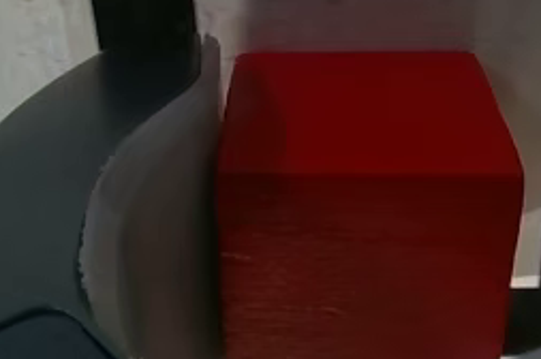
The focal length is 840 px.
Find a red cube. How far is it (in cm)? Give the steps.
Pixel: (368, 191)
Edge pixels: (217, 213), (520, 213)
Apparent size = 520 - 217 = 303 px
Physical size ≈ 3.9 cm
Distance = focal length × physical size / apparent size = 840 × 3.9 / 303 = 10.8 cm
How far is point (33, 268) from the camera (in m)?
0.08
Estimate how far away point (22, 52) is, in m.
0.15
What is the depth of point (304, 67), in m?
0.14
